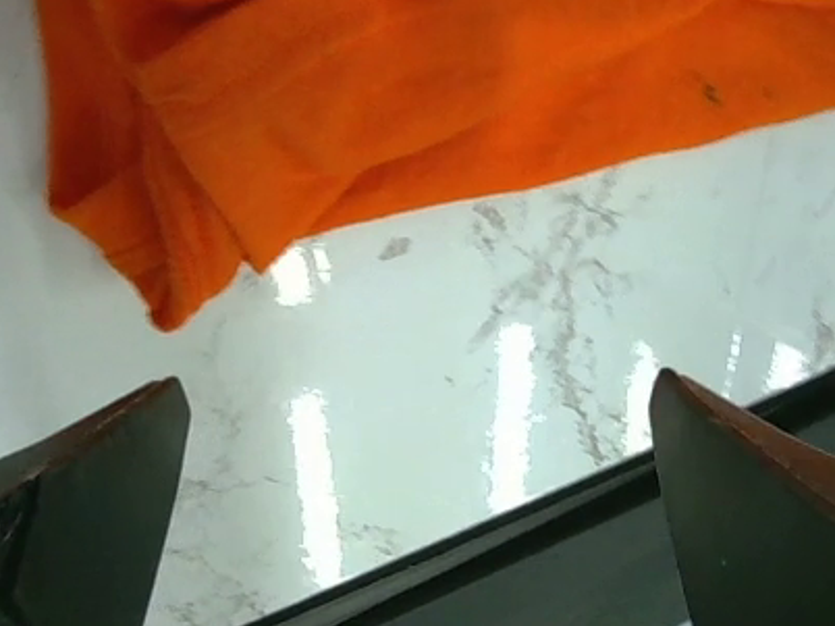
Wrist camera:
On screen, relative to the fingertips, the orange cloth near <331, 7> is higher.
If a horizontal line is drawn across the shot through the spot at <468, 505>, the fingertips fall above it.
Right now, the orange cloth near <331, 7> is 0.099 m from the gripper tips.
